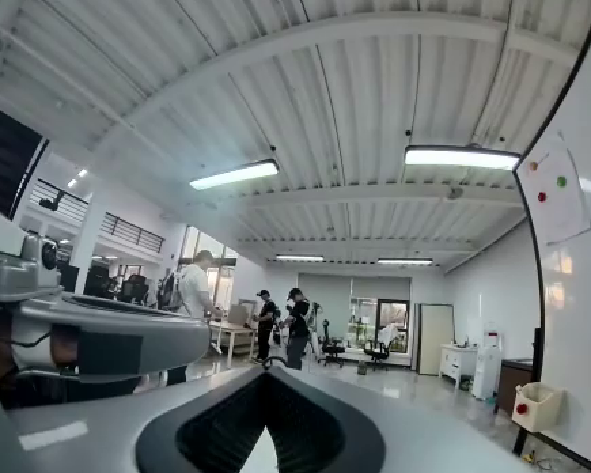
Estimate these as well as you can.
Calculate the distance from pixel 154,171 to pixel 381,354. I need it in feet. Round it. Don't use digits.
Twenty feet.

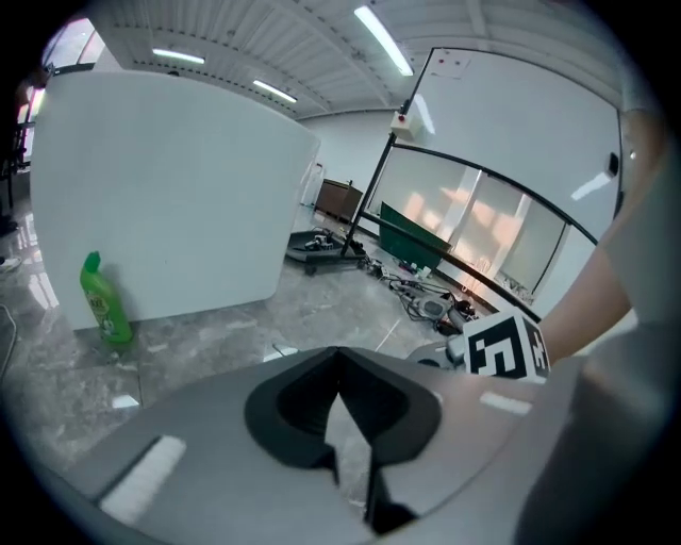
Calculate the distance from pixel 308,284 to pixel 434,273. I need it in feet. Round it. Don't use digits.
Eight feet.

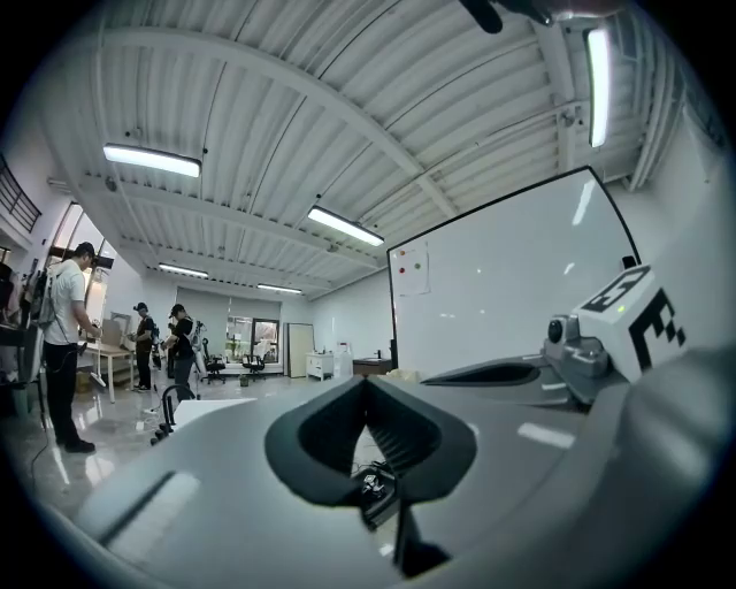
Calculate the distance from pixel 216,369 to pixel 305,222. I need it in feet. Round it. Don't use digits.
Fifteen feet.

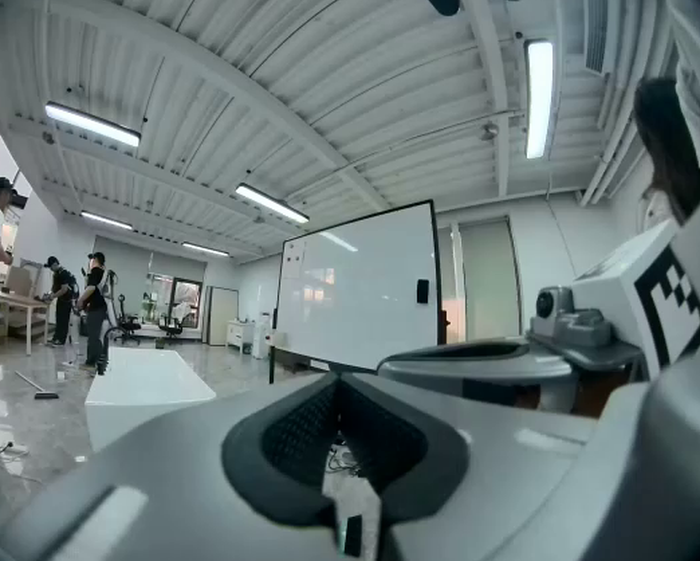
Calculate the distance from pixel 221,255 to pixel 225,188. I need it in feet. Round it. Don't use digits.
Ten feet.

